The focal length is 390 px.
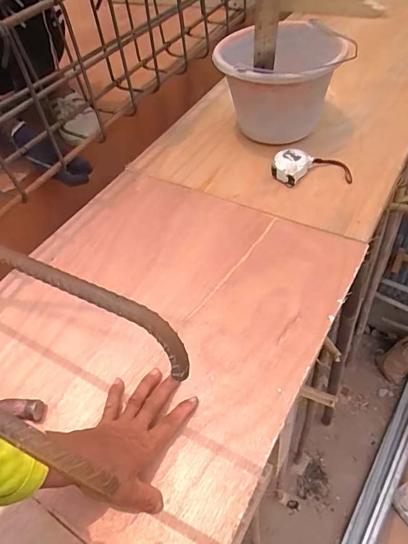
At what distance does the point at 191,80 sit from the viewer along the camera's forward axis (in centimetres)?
111.0

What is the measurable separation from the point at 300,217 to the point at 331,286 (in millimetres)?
161

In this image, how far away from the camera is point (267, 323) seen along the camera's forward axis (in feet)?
1.811

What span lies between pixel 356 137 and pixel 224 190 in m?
0.315

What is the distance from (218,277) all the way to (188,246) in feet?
0.288

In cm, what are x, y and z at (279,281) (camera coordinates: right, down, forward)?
(11.5, 1.5, 60.1)

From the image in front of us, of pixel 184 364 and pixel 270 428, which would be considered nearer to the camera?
pixel 184 364

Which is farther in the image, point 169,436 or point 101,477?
point 169,436

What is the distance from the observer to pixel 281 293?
0.586m

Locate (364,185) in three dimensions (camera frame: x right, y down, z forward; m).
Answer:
(0.297, -0.160, 0.727)

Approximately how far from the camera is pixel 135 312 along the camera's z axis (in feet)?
0.757

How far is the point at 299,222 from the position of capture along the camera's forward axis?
0.688 m

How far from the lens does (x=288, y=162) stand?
29.41 inches

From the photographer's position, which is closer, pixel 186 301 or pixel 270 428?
pixel 270 428

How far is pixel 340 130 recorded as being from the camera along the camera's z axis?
84.9 centimetres

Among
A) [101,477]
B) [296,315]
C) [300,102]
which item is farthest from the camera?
[300,102]

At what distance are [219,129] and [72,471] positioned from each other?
84.1 centimetres

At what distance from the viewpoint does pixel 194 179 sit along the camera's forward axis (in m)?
0.787

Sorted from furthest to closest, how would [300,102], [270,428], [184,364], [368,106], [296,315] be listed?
1. [368,106]
2. [300,102]
3. [296,315]
4. [270,428]
5. [184,364]

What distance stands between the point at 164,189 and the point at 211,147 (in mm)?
168

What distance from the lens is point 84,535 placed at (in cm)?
42.1

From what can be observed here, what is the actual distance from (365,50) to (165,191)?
0.811 meters

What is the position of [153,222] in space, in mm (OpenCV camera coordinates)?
(-92, -90, 711)
